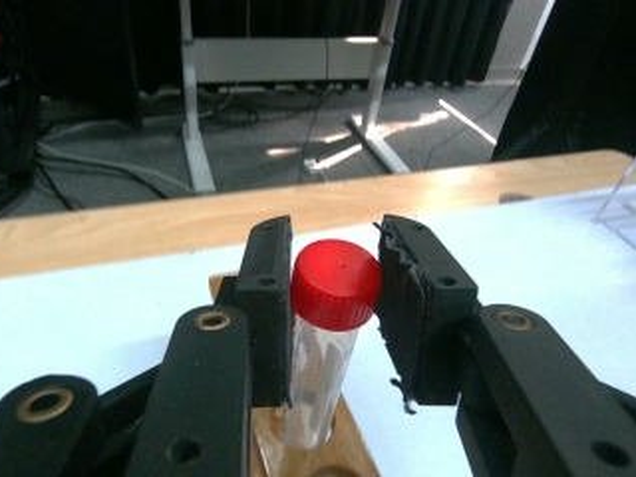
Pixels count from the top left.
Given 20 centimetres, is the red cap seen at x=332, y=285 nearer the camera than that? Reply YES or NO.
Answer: YES
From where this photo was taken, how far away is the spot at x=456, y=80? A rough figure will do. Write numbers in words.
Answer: Two hundred forty-six centimetres
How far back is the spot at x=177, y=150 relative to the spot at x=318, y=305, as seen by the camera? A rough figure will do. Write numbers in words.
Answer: One hundred fifty-five centimetres
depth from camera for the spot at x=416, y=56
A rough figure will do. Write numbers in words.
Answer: Two hundred twenty-eight centimetres
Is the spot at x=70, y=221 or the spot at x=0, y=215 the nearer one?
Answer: The spot at x=70, y=221
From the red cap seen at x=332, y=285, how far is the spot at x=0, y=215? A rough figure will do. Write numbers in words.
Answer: One hundred forty-seven centimetres
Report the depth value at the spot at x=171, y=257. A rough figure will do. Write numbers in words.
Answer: Thirty-two centimetres
